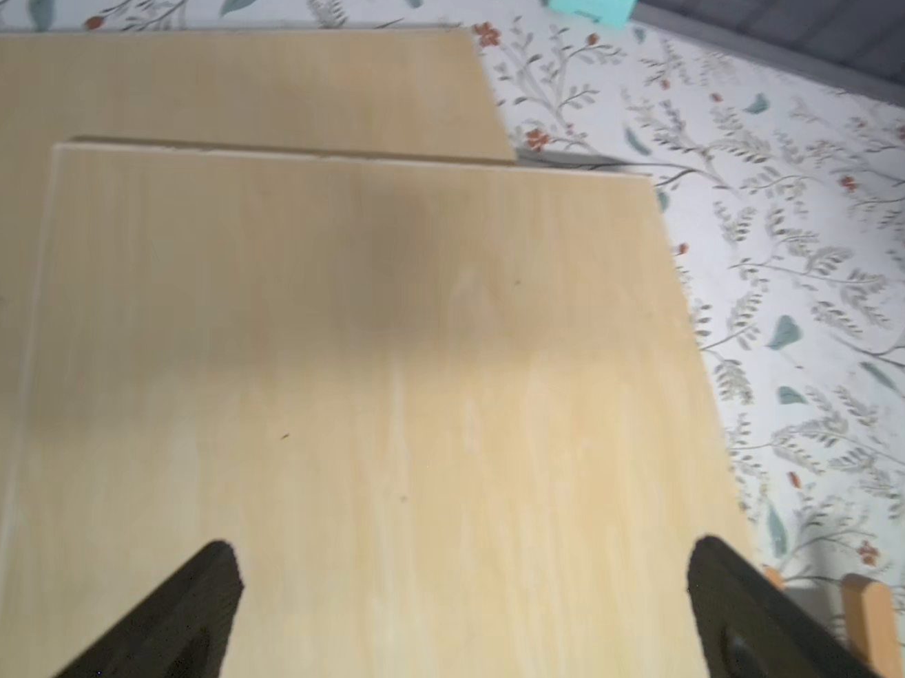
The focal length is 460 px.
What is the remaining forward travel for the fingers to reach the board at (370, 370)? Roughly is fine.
11cm

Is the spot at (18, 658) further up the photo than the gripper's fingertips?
no

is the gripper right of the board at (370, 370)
yes

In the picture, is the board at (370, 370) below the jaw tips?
no

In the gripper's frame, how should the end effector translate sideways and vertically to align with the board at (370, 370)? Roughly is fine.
4cm left / 3cm down

